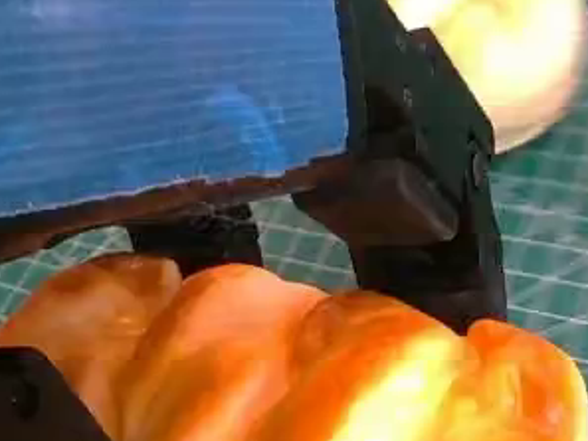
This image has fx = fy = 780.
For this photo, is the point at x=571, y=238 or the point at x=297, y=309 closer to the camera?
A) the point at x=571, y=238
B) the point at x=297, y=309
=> B) the point at x=297, y=309
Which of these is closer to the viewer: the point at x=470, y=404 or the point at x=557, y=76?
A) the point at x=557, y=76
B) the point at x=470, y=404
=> B) the point at x=470, y=404
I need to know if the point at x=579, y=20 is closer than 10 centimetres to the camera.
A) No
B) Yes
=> A) No
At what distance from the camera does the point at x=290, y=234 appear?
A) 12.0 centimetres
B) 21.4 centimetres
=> B) 21.4 centimetres
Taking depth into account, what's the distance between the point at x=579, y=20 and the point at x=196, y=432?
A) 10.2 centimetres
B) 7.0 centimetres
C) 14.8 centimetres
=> C) 14.8 centimetres
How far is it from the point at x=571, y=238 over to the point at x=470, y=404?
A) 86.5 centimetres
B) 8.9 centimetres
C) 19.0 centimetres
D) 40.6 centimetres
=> B) 8.9 centimetres
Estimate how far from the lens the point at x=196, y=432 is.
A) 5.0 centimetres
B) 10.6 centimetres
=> B) 10.6 centimetres
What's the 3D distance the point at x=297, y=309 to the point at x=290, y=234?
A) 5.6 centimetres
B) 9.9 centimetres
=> B) 9.9 centimetres
